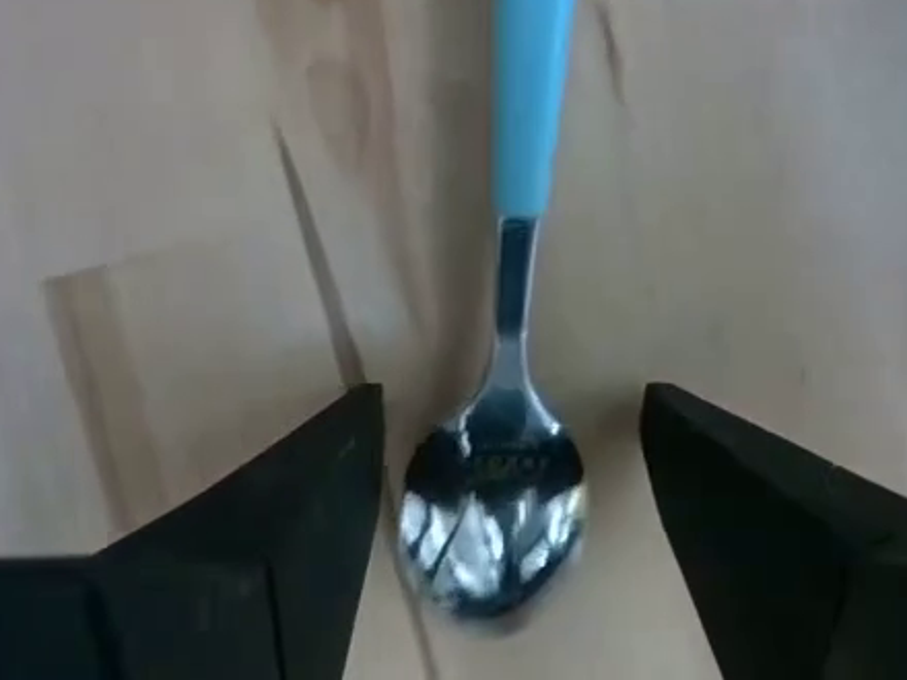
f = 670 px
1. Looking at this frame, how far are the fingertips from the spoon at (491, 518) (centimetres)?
approx 1.7 centimetres
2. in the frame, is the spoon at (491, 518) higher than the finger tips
no
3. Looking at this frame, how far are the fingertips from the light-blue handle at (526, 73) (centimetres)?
approx 5.3 centimetres
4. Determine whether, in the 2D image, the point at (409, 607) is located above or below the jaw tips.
below
